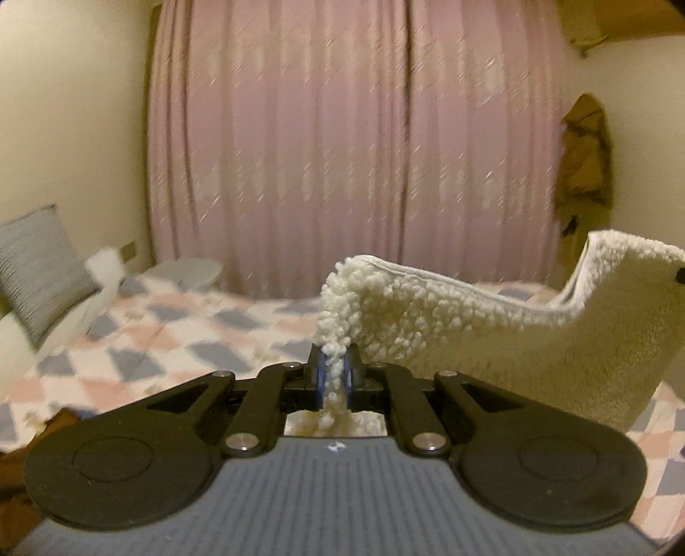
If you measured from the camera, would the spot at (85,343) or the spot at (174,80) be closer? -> The spot at (85,343)
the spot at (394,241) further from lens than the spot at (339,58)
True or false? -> True
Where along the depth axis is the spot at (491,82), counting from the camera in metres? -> Approx. 1.44 metres
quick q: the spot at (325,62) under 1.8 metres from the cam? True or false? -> True
